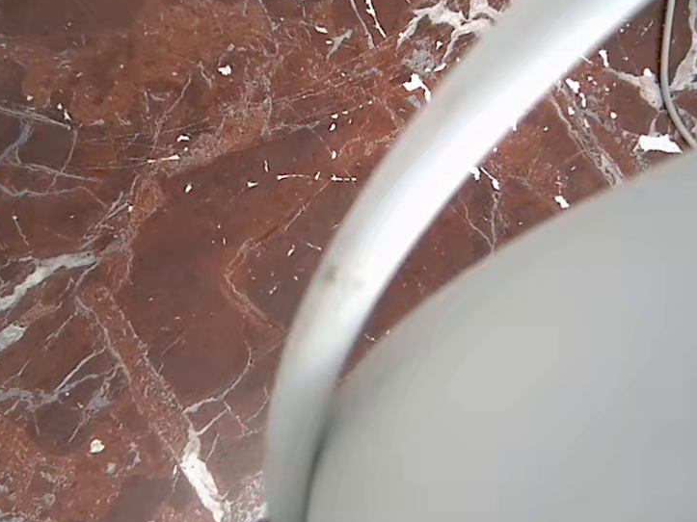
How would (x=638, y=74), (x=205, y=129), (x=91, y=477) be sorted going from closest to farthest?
1. (x=91, y=477)
2. (x=205, y=129)
3. (x=638, y=74)

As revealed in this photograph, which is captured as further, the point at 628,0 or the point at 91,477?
the point at 91,477

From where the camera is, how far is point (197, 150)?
336 millimetres

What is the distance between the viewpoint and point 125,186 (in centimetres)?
32.6

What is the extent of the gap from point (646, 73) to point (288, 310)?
10.18 inches

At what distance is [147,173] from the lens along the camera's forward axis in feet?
1.08

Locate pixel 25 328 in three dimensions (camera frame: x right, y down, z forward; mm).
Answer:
(-158, 30, 311)

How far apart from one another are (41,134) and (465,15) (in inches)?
9.66

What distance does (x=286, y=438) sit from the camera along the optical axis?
6.4cm

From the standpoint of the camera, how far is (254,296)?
337 mm

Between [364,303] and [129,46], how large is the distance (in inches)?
12.51

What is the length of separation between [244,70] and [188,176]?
6.3 cm

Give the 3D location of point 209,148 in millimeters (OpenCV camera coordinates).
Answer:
(-75, -57, 337)

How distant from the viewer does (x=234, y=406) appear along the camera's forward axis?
331mm

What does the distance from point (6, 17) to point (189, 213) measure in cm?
13.6

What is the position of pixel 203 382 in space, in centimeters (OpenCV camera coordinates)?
(-7.4, 5.6, 32.7)

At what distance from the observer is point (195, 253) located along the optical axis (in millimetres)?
331

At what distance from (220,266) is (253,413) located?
2.80 inches

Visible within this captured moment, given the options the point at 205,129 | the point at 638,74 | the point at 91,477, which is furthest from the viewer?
the point at 638,74

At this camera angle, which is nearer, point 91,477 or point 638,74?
point 91,477

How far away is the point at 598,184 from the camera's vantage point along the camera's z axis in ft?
1.27

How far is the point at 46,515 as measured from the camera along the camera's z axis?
307mm
